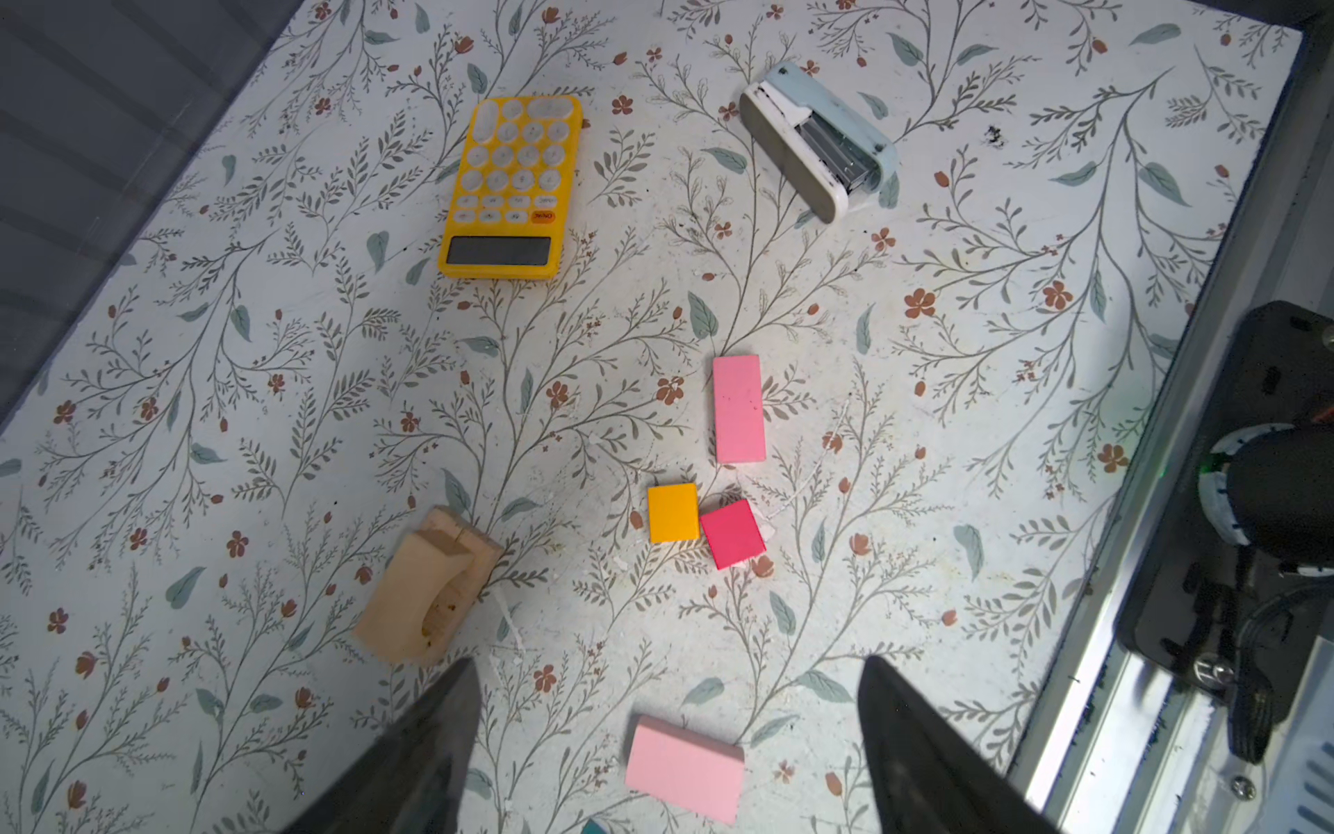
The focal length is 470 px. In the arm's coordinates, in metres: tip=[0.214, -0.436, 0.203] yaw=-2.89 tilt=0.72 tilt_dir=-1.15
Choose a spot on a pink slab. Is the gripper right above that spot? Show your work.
Pink slab: at (683, 769)
Where the gripper would land: (711, 590)
Gap right in the picture ≈ -0.017 m
Gap up in the picture ≈ -0.082 m
Picture right, in the arm's axes = (cos(yaw), sin(yaw)) = (cos(-2.89), sin(-2.89)) = (-0.969, -0.249)
Picture up, in the arm's axes = (-sin(yaw), cos(yaw)) = (0.249, -0.969)
Move = gap right * picture right + gap up * picture up = -0.017 * (-0.969, -0.249) + (-0.082) * (0.249, -0.969) = (-0.004, 0.084) m
Goal = tip + move = (0.214, -0.436) + (-0.004, 0.084) = (0.210, -0.352) m
Length of the move = sqrt((-0.004)^2 + 0.084^2) = 0.084 m
Lined up (within 0.02 m)? 0.084 >= 0.02, so no
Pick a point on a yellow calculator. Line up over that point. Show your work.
Yellow calculator: at (516, 169)
Where the gripper would land: (711, 590)
Gap right in the picture ≈ -0.130 m
Gap up in the picture ≈ 0.270 m
Picture right, in the arm's axes = (cos(yaw), sin(yaw)) = (cos(-2.89), sin(-2.89)) = (-0.969, -0.249)
Picture up, in the arm's axes = (-sin(yaw), cos(yaw)) = (0.249, -0.969)
Move = gap right * picture right + gap up * picture up = -0.130 * (-0.969, -0.249) + 0.270 * (0.249, -0.969) = (0.193, -0.229) m
Goal = tip + move = (0.214, -0.436) + (0.193, -0.229) = (0.407, -0.665) m
Length of the move = sqrt(0.193^2 + (-0.229)^2) = 0.299 m
Lined up before the move (within 0.02 m)? 0.299 >= 0.02, so no
